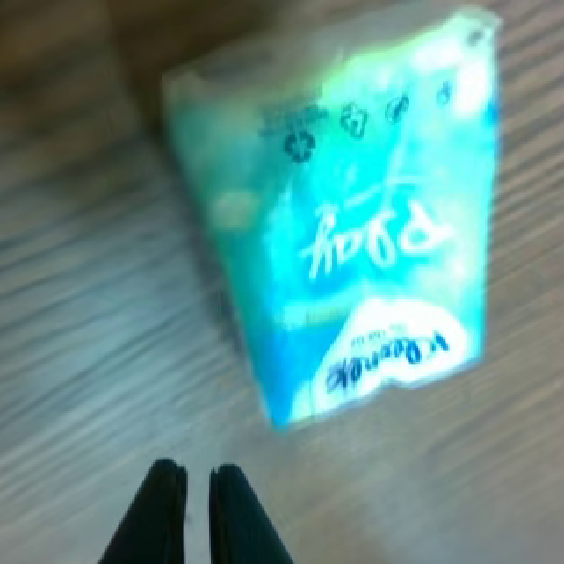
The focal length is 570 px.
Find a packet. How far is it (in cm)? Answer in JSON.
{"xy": [332, 118], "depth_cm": 8.6}
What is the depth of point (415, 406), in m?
0.17
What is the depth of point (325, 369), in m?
0.11
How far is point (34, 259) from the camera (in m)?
0.12
